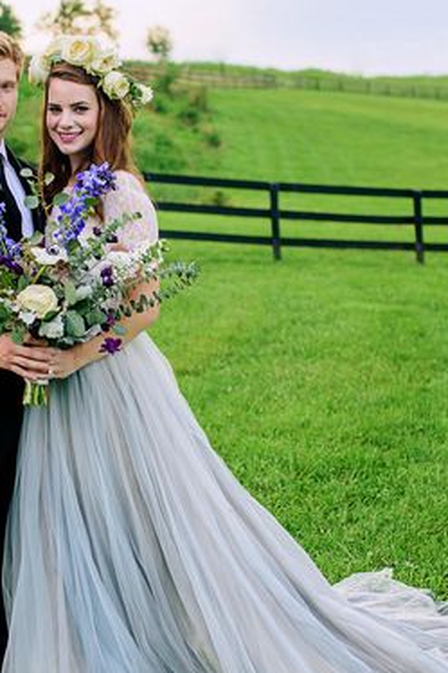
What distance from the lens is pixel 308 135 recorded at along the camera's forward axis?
37.1 metres

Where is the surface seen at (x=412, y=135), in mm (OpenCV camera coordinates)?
(5808, -6188, 38626)

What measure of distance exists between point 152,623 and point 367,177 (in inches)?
1125

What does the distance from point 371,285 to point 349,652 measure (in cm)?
1102

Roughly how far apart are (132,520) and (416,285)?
11.4 meters

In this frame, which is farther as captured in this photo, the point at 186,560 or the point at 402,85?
the point at 402,85

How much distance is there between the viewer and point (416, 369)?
34.5 feet

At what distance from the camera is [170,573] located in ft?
14.2

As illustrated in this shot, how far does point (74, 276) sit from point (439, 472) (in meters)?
4.35

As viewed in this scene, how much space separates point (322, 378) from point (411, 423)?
1319mm

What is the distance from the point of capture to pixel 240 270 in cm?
1625

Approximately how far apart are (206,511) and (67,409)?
0.62 m

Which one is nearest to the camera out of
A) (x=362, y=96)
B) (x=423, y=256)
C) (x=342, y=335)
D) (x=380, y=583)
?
(x=380, y=583)

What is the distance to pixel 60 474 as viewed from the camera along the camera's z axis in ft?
14.1

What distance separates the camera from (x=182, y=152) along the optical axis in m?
30.7

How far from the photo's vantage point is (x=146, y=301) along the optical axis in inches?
166

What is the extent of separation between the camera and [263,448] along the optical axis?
8.02 meters

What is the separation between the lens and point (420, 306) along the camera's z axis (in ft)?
44.6

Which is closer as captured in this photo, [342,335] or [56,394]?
[56,394]

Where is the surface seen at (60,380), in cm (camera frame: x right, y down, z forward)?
(-59, 16, 431)

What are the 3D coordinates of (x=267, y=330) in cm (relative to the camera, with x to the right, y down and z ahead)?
(42, -6, 1198)

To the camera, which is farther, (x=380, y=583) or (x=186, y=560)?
(x=380, y=583)

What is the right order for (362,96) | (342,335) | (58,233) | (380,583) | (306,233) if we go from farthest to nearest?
(362,96)
(306,233)
(342,335)
(380,583)
(58,233)
